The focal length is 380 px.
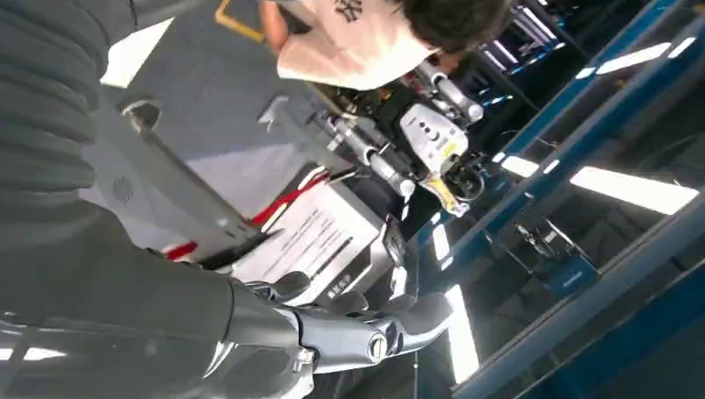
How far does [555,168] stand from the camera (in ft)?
13.249

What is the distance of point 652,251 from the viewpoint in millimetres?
2044

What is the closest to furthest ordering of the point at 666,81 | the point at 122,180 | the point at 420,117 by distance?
the point at 122,180
the point at 420,117
the point at 666,81

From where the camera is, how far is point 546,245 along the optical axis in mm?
2073

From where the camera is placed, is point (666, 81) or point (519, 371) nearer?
point (519, 371)

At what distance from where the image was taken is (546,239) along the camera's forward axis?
2063 mm

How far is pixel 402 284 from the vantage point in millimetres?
5225

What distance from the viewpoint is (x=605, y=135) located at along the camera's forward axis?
3.916 m

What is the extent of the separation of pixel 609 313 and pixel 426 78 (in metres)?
1.710

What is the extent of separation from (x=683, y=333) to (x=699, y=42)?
11.218 feet

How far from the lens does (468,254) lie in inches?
171.88

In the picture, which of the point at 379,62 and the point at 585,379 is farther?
the point at 585,379

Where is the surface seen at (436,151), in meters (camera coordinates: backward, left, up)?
(-2.060, -0.456, 0.261)

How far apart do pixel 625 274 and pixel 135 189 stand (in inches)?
97.04

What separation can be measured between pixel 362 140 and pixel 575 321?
1614 millimetres

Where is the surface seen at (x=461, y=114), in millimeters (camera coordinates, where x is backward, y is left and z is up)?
(-2180, -628, 488)

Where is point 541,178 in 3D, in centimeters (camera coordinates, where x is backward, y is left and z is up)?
(-408.2, -204.1, 22.6)

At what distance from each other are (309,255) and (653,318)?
269.00 inches

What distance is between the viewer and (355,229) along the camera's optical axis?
8085mm

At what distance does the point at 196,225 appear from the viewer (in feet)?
4.543

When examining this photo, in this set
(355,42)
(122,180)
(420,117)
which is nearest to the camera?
(355,42)

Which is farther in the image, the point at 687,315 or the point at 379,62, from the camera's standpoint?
the point at 687,315

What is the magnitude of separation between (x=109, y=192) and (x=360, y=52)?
3.605 ft
